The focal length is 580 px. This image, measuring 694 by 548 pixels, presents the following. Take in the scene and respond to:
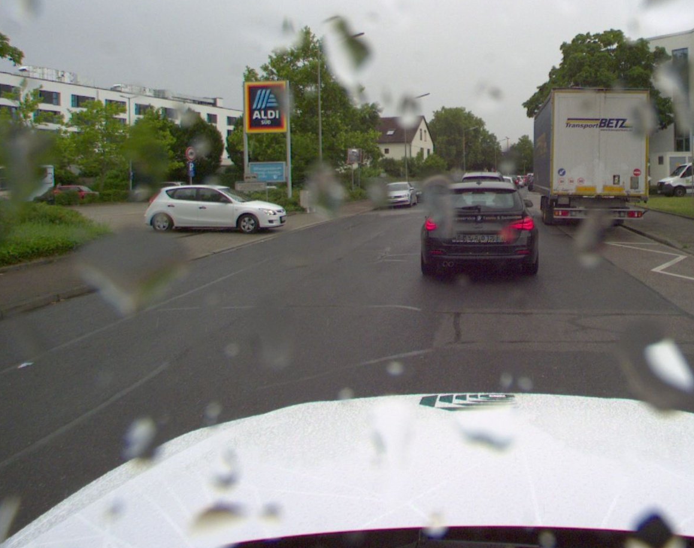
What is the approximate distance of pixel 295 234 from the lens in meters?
18.7

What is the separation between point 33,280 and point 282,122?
18654mm

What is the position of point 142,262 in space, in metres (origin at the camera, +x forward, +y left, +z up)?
(13.19, 4.04, 0.34)

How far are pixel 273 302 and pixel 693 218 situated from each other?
14.5 metres

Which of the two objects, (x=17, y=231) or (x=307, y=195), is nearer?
(x=17, y=231)

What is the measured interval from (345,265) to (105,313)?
12.5ft

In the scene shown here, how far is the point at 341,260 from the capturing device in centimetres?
1141

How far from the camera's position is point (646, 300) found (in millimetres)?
6646

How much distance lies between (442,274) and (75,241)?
9051mm

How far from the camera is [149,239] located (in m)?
17.3

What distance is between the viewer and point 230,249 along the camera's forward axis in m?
15.2

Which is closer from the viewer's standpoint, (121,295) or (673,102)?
(121,295)

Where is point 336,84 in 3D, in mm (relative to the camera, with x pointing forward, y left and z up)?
(36748, 555, 12011)

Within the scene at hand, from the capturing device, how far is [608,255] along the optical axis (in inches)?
406

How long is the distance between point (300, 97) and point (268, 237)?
78.3 ft

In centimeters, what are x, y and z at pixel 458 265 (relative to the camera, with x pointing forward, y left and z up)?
(795, -158, 11)

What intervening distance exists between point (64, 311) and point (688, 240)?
1204 cm

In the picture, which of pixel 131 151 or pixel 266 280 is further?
pixel 131 151

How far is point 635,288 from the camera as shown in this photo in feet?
24.1

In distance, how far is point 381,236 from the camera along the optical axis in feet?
51.6

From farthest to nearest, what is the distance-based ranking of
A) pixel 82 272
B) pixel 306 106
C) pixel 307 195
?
pixel 306 106 > pixel 307 195 > pixel 82 272

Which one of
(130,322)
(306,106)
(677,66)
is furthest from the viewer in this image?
(677,66)

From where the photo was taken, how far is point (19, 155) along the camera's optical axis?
40.9 m
